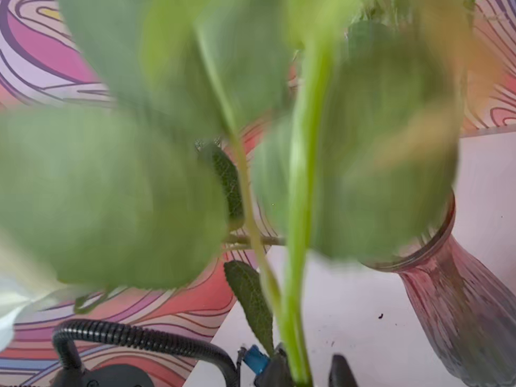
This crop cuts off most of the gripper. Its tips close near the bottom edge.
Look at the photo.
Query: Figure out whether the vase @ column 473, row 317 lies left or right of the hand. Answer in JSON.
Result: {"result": "right"}
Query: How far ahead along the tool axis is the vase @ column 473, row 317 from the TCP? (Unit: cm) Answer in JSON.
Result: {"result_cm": 17.1}
